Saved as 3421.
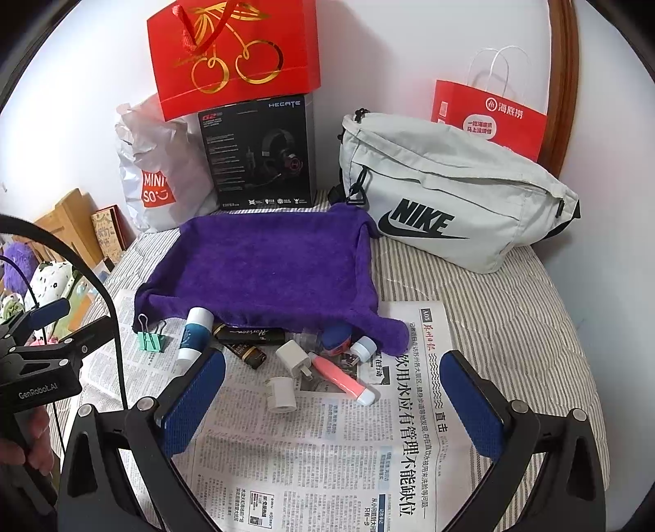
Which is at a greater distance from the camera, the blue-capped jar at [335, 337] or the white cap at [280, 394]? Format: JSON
{"value": "blue-capped jar"}
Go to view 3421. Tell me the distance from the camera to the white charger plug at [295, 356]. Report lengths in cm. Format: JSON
{"value_cm": 25.1}
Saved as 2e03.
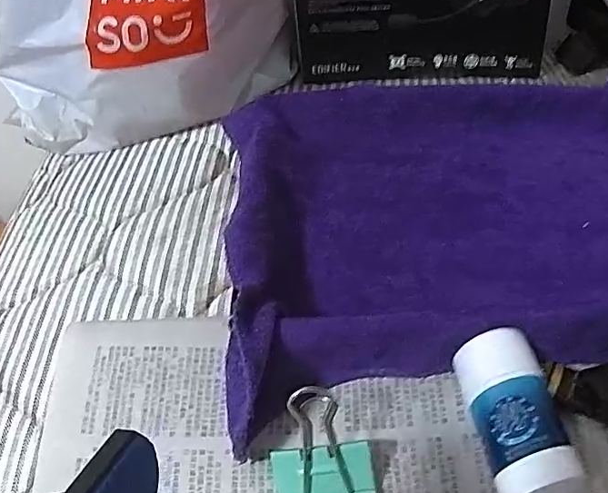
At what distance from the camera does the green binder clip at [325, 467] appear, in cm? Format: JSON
{"value_cm": 21.4}
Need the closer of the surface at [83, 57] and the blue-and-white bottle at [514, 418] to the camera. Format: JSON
{"value": "blue-and-white bottle at [514, 418]"}
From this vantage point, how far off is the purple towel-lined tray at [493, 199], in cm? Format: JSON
{"value_cm": 33.3}
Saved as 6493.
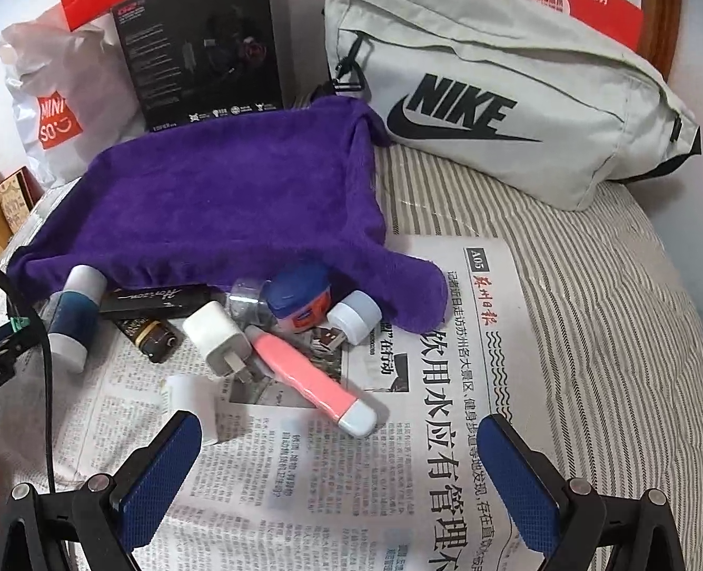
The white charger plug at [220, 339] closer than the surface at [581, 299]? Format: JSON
{"value": true}
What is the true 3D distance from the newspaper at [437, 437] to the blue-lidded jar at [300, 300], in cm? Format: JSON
{"value_cm": 9.8}
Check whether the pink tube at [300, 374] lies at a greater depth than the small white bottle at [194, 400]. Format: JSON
{"value": true}
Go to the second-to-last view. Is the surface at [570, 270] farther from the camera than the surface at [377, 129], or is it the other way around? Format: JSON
{"value": "surface at [377, 129]"}
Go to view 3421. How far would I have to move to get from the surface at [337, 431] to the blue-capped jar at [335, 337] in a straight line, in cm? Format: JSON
{"value_cm": 9.9}
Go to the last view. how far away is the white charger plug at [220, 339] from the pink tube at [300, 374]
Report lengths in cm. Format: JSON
{"value_cm": 4.5}
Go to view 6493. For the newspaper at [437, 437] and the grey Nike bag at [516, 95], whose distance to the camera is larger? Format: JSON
{"value": "grey Nike bag"}
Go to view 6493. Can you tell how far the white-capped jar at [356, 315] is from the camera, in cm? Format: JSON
{"value_cm": 16.6}
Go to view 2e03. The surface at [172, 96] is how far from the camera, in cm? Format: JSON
{"value_cm": 39.6}
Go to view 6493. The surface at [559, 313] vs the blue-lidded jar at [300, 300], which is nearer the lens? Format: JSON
{"value": "blue-lidded jar at [300, 300]"}
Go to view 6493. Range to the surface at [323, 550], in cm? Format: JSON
{"value_cm": 10.1}
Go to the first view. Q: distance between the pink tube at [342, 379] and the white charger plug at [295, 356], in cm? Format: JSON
{"value_cm": 5.4}
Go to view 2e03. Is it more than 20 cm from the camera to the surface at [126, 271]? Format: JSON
{"value": true}
